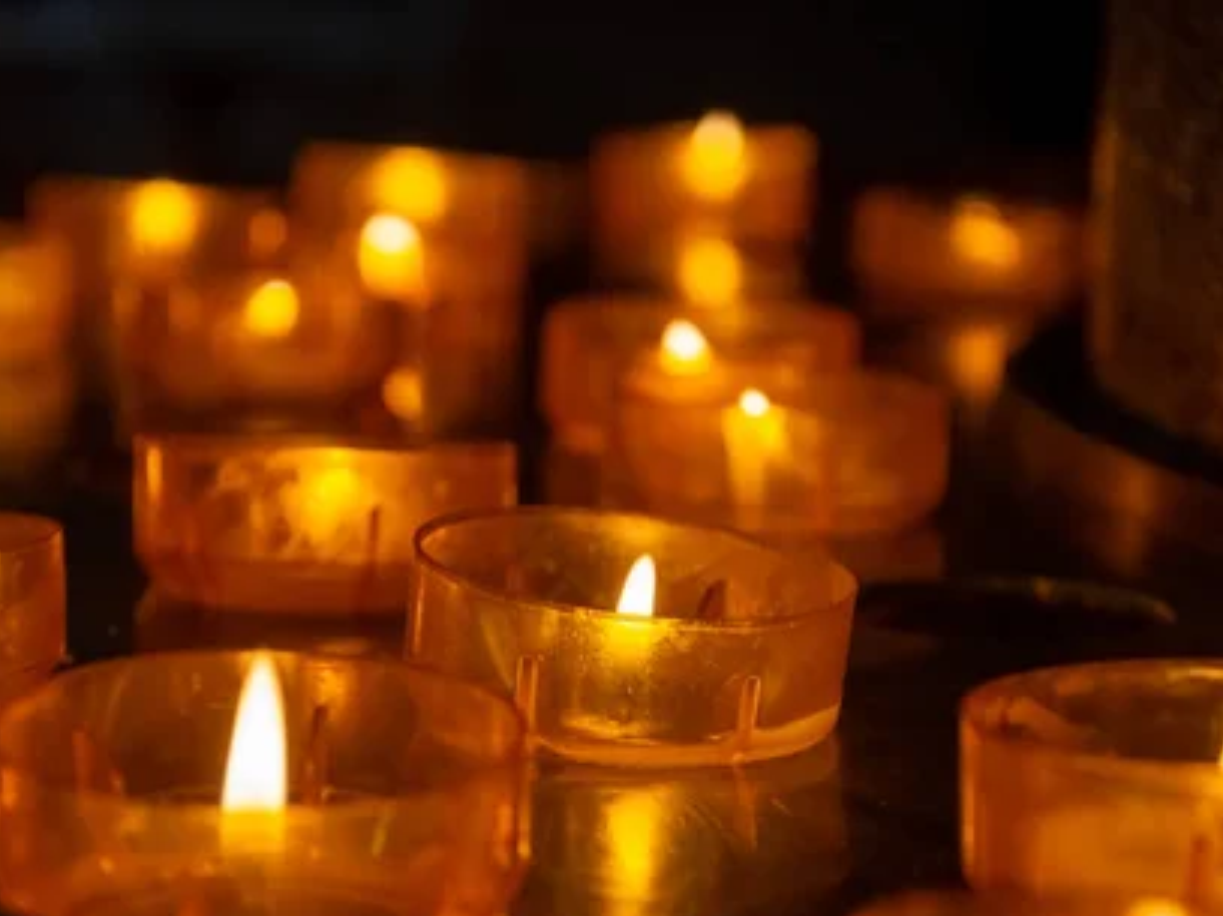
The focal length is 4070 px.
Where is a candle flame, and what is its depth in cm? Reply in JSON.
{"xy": [256, 746], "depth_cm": 30.9}
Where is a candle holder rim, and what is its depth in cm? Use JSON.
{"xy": [232, 659], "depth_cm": 32.4}
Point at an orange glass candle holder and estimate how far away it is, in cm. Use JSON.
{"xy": [259, 815], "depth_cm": 29.2}
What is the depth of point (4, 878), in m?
0.300
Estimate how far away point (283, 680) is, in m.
0.323
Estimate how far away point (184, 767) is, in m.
0.328
